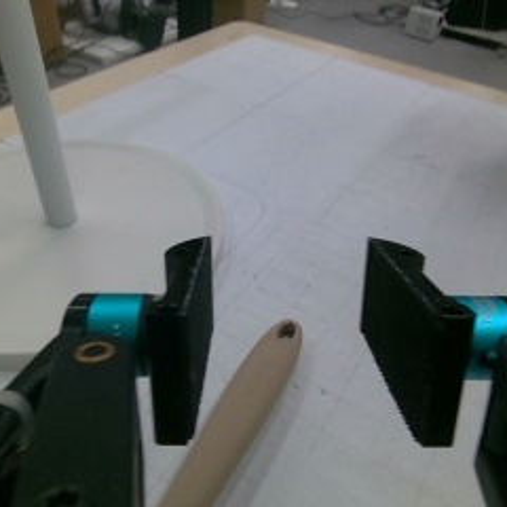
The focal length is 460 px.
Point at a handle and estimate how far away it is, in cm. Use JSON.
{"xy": [256, 385], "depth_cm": 21.2}
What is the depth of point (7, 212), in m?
0.295
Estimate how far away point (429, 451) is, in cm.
21.1
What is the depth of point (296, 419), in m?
0.217
